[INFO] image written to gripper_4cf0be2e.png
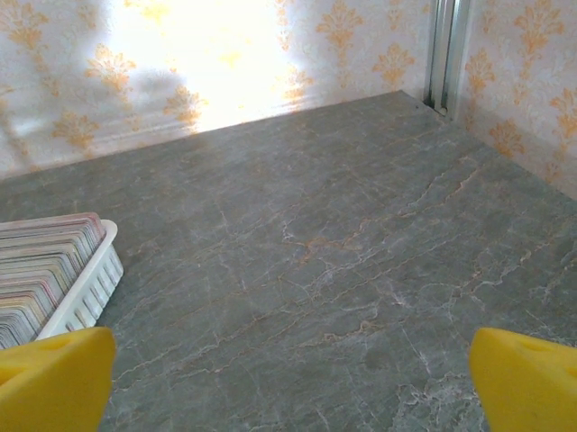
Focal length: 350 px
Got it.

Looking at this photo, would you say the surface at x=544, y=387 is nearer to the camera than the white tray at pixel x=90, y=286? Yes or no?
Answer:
Yes.
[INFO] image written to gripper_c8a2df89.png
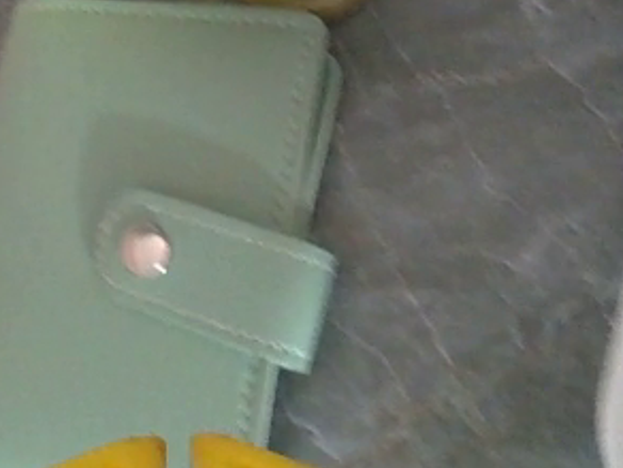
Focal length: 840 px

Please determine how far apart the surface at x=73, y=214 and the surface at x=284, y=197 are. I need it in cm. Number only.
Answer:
4.3
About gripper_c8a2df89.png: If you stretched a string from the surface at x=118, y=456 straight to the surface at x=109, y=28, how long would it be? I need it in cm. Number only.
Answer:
10.9
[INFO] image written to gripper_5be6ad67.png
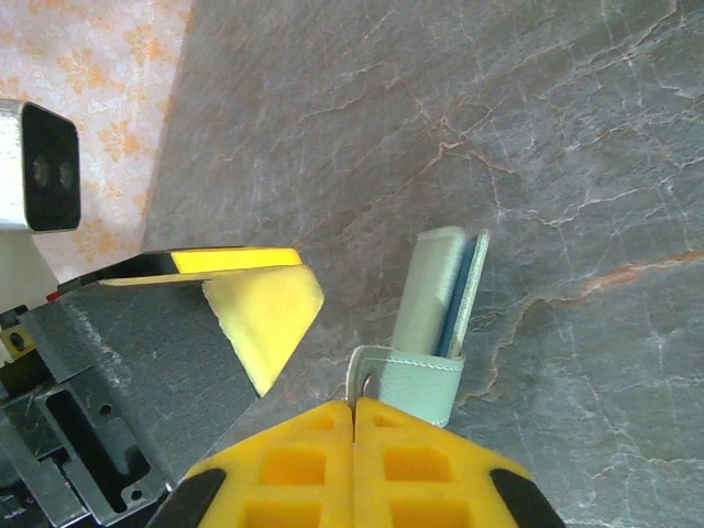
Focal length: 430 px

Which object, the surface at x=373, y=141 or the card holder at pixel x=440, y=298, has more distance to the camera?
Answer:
surface at x=373, y=141
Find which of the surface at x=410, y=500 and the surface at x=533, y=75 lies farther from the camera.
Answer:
surface at x=533, y=75
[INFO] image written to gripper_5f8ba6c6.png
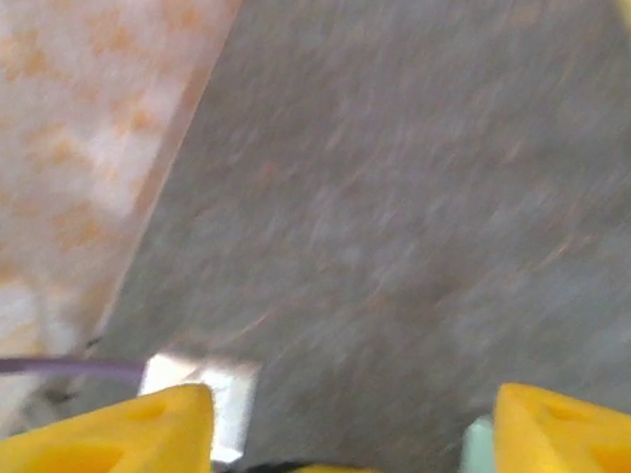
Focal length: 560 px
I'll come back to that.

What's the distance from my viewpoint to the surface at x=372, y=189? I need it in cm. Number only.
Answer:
38.7
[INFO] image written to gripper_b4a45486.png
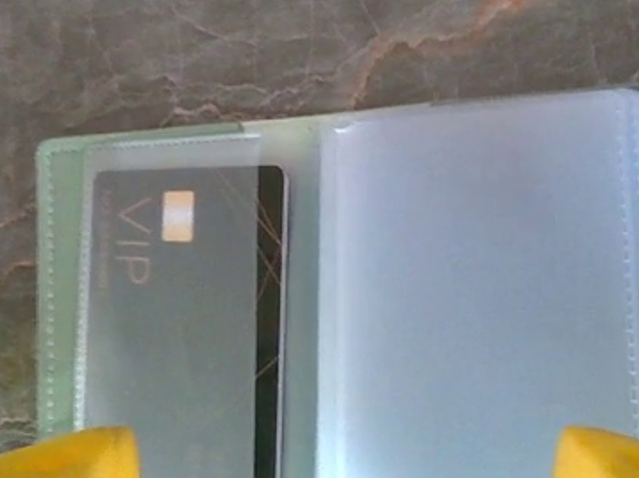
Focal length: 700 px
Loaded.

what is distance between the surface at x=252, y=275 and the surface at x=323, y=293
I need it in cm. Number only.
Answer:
1.7
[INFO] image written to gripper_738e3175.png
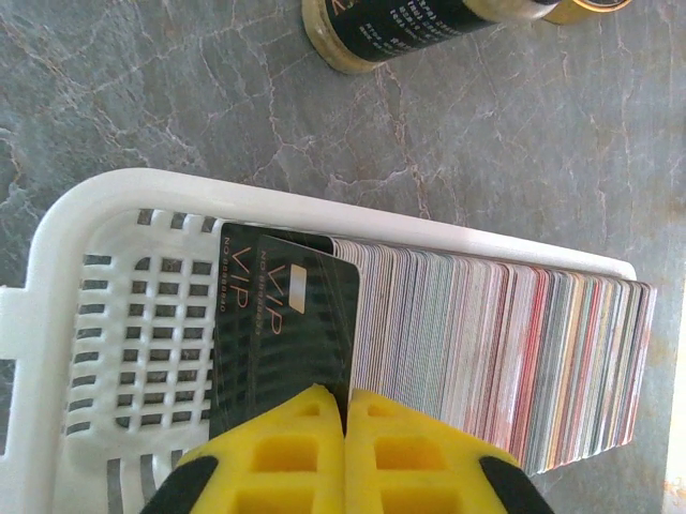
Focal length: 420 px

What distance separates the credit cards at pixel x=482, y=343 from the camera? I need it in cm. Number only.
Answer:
13.8
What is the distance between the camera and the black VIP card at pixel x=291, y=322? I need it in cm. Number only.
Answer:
10.0
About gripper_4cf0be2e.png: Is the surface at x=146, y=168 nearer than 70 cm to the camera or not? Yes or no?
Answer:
Yes.
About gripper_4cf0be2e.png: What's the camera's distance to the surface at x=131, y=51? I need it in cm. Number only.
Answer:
41.1
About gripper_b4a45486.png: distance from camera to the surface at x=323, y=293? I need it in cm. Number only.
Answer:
13.2
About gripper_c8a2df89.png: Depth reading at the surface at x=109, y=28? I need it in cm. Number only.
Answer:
16.8
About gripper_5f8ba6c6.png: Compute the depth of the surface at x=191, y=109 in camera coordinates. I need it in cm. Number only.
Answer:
70.5
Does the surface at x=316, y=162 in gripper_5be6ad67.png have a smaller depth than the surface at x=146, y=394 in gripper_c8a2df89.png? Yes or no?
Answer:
No.
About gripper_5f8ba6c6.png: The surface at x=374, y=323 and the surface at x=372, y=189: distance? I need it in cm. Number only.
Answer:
9.5
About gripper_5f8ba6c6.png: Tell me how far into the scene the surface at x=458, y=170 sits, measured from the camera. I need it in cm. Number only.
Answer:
34.1
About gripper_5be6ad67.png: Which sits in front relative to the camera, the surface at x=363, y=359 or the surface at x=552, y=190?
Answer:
surface at x=363, y=359
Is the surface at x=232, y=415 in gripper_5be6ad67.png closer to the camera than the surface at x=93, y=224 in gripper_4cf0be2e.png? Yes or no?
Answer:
Yes.
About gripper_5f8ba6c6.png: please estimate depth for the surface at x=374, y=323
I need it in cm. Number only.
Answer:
34.6
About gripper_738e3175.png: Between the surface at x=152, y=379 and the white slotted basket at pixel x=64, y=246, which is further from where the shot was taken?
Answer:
surface at x=152, y=379
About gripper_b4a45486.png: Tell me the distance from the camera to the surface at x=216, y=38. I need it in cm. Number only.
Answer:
16.2
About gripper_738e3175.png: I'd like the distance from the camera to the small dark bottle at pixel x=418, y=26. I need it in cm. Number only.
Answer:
11.7
